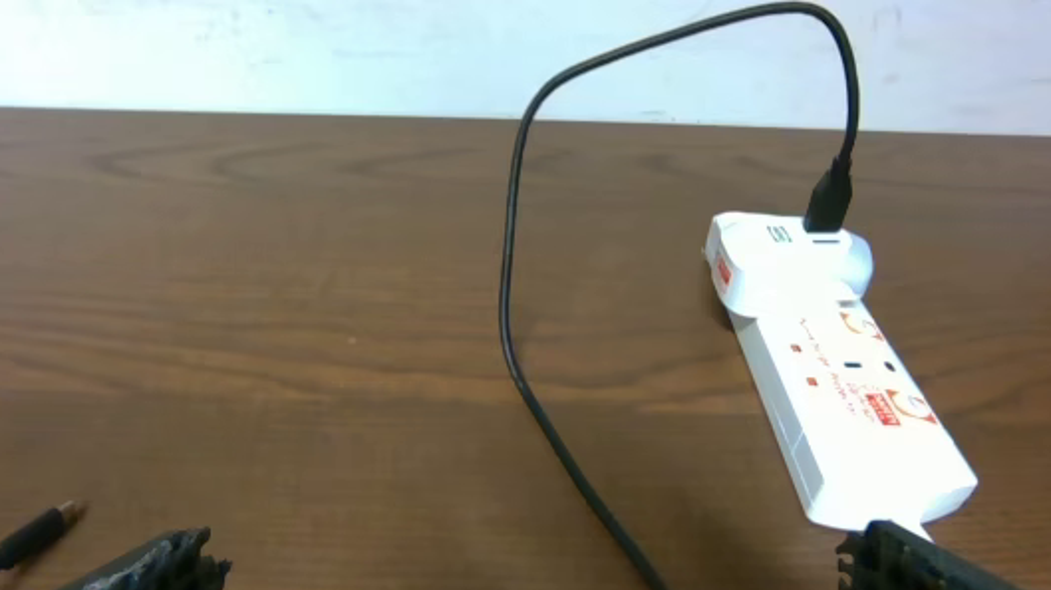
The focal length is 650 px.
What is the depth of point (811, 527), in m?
0.247
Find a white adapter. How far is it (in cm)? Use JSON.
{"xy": [877, 467], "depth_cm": 23.5}
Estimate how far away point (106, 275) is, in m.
0.381
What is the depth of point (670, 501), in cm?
25.6
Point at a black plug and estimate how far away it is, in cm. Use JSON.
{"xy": [833, 191], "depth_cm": 29.9}
